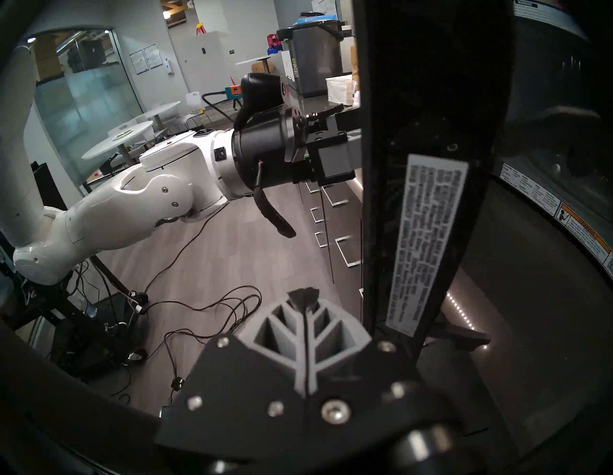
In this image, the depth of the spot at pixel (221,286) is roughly 5 feet.
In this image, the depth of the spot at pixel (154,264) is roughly 6 feet.
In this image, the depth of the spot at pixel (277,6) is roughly 11 feet.
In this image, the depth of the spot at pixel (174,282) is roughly 5 feet.
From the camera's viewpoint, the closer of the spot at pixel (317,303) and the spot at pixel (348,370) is the spot at pixel (348,370).
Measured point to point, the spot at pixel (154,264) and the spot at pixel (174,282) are 1 foot apart.
